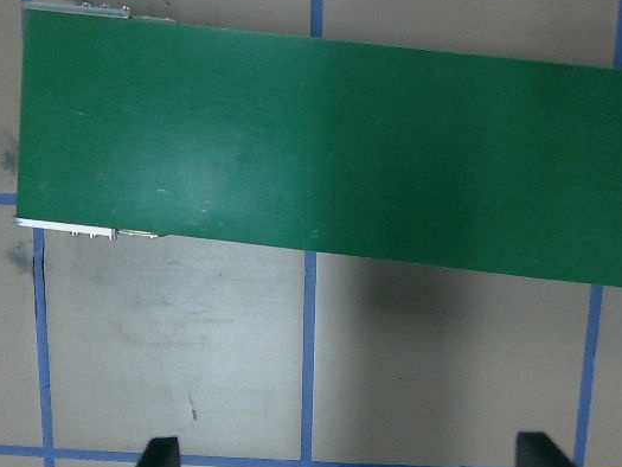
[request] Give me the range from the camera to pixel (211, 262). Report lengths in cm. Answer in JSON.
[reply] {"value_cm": 47.8}
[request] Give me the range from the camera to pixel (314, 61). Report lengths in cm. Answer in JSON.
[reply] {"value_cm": 38.9}
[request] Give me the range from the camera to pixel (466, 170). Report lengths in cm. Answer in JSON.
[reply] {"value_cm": 39.3}
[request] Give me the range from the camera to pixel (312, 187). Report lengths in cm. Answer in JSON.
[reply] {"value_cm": 39.8}
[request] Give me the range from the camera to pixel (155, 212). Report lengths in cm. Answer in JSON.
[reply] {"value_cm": 40.4}
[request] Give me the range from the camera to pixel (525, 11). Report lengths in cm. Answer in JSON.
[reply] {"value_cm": 44.4}
